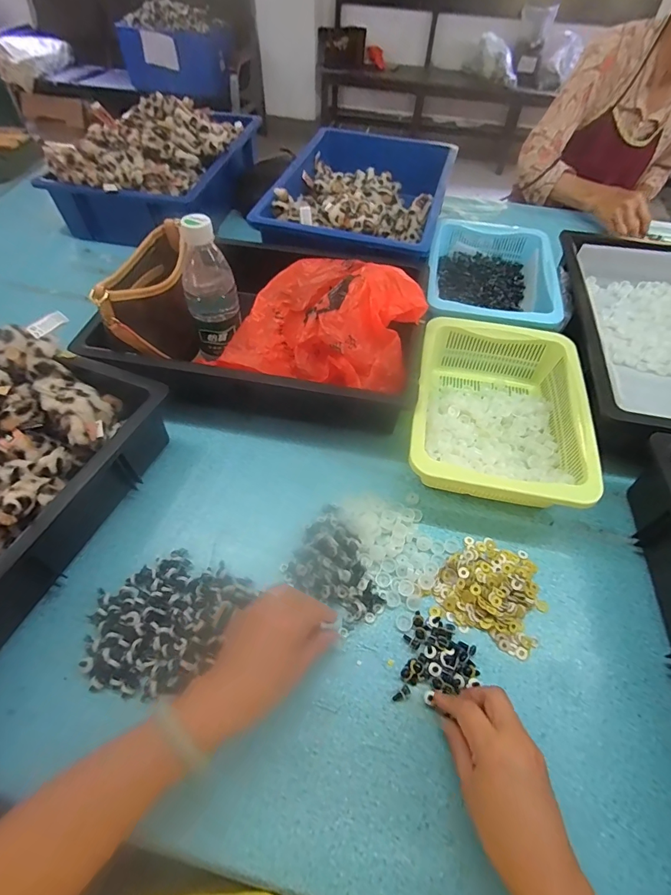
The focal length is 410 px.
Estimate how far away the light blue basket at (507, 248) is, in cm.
72.4
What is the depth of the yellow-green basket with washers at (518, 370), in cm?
54.9
